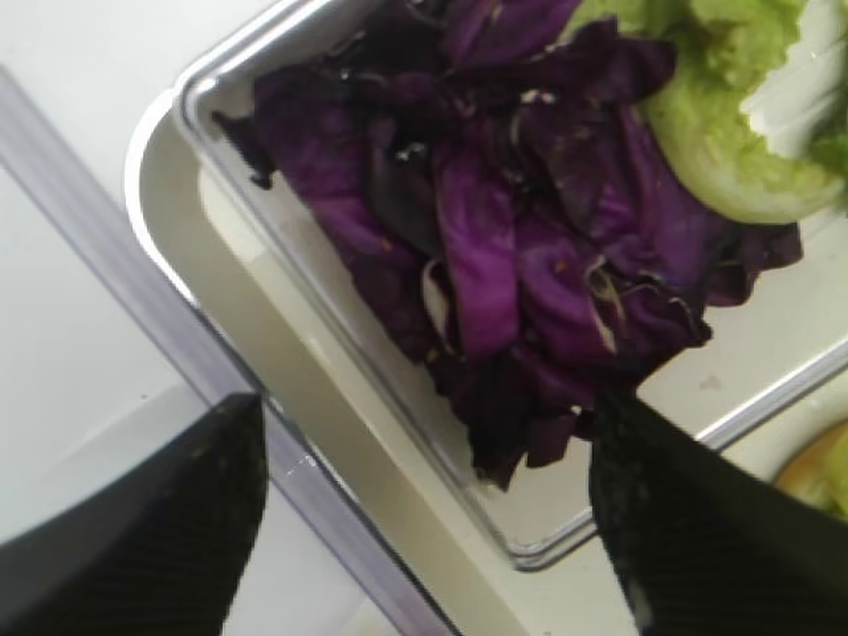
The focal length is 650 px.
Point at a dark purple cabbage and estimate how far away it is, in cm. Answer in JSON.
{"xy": [460, 145], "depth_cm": 15.4}
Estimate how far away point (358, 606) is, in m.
0.209
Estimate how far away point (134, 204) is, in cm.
15.4
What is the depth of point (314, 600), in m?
0.208
